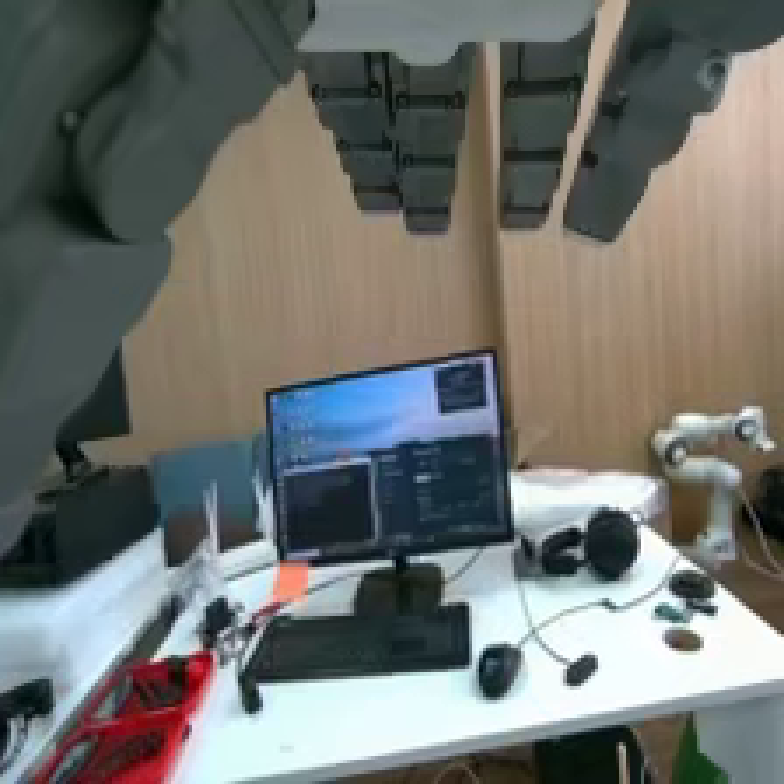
[request] From end to end, how long is the monitor? [centimeters]
[reply] ~54.1cm
[request] Which of these is closer to the viewer: the white desk or the keyboard?
[reply] The white desk
